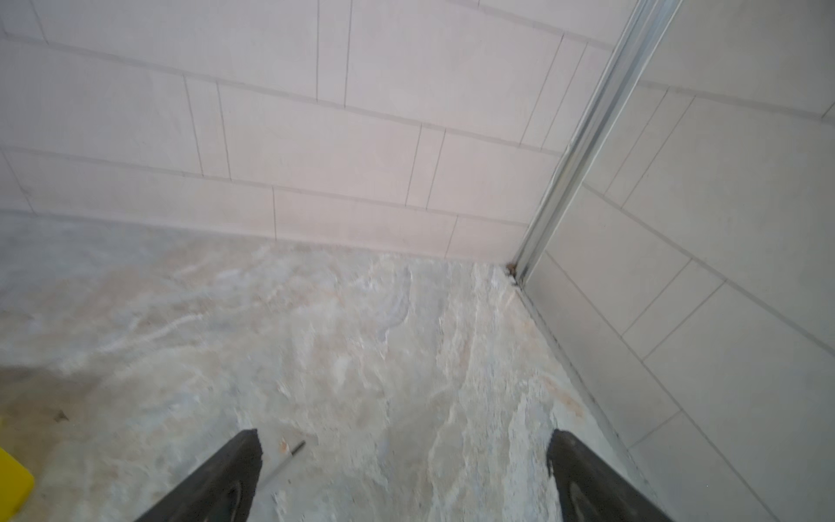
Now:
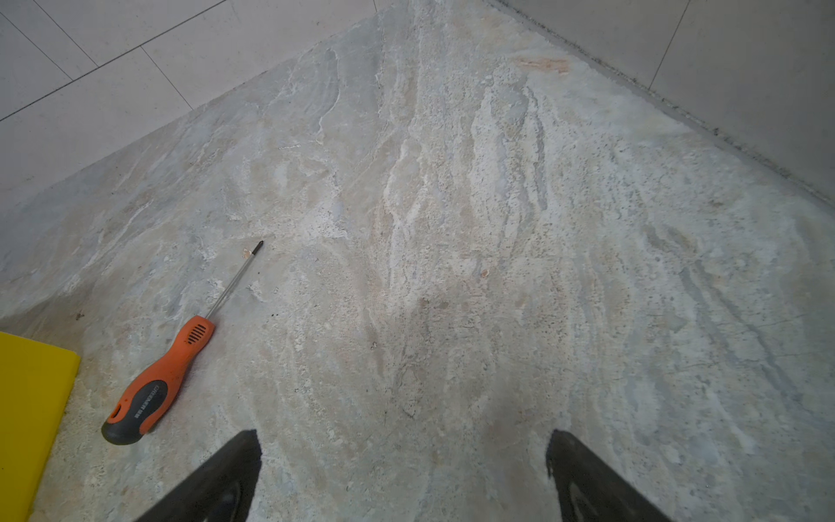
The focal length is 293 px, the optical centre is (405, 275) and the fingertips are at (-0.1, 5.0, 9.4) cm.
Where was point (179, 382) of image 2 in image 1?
out of view
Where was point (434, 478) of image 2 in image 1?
out of view
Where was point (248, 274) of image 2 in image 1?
[279, 477]
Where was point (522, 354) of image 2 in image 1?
out of view
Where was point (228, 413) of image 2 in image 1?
out of view
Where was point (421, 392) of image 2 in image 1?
out of view
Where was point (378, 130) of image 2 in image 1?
[434, 377]
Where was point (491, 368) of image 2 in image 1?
out of view
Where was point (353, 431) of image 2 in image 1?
out of view
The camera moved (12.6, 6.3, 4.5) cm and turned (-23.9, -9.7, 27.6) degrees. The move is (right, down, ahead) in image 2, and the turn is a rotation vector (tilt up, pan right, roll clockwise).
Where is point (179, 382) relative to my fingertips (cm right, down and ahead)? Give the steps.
Match in image 1: out of view, so can't triangulate
Depth by eye ~ 20.0 cm
Right of the camera ~ -15.4 cm
Down from the camera ~ 6.8 cm
From the fingertips = (right, down, depth) - fingertips = (-15.4, 6.8, 20.0) - (-0.1, 5.0, 9.4) = (-15.3, 1.8, 10.6) cm
Is that point where the fingertips would close? no
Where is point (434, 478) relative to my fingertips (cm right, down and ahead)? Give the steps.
Match in image 1: out of view, so can't triangulate
Depth by eye ~ 14.4 cm
Right of the camera ~ 1.5 cm
Down from the camera ~ 9.3 cm
From the fingertips = (right, down, depth) - fingertips = (1.5, 9.3, 14.4) - (-0.1, 5.0, 9.4) = (1.6, 4.3, 5.0) cm
Is that point where the fingertips would close? no
